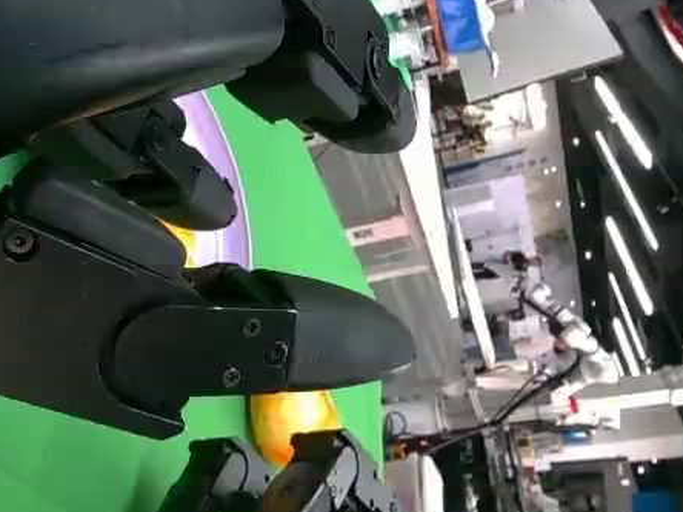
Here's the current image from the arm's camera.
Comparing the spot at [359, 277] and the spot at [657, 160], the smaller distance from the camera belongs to the spot at [359, 277].
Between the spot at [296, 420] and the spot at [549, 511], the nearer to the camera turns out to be the spot at [296, 420].
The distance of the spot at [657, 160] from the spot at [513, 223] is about 122.7 cm.
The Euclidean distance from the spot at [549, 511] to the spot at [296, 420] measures 294.1 cm.
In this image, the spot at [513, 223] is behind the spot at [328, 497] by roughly 447.8 cm.
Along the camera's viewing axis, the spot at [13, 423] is 22.7 cm out.
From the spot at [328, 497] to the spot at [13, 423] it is 12.5 cm.
